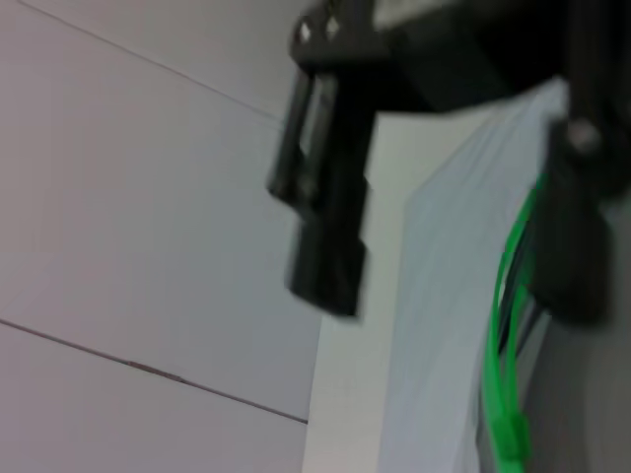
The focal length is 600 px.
Is the surface at x=381, y=258 farther from the camera than the surface at x=223, y=229?
1) No 2) Yes
-> 1
Is the surface at x=442, y=424 farther from the camera than the surface at x=249, y=254?
1) No 2) Yes
-> 1
Is the surface at x=248, y=184 farther from the camera than the surface at x=38, y=409?
1) Yes 2) No
-> 1
How far is the surface at x=264, y=138 located from the surface at x=249, y=254?
1) 0.277 metres 2) 0.084 metres 3) 0.186 metres 4) 0.125 metres
-> 3
Guess how far the surface at x=264, y=138 is from the lens.
1) 0.743 metres 2) 1.394 metres
-> 1
